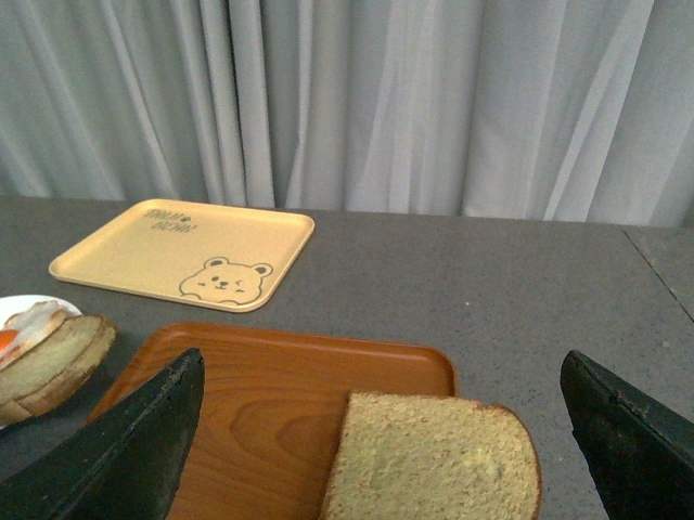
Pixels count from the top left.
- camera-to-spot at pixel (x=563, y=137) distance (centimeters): 57.0
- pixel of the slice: (x=434, y=456)
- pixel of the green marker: Green marker not found.
